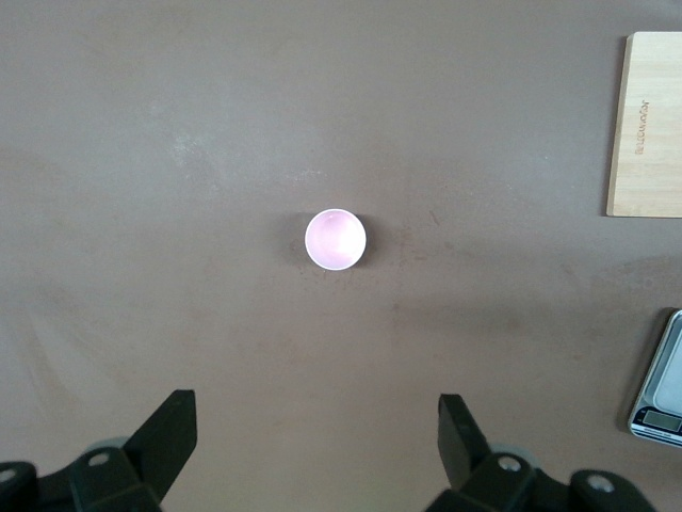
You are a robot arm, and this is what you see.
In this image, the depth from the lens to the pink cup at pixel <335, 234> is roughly 59 centimeters.
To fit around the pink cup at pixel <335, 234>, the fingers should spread 8 centimeters.
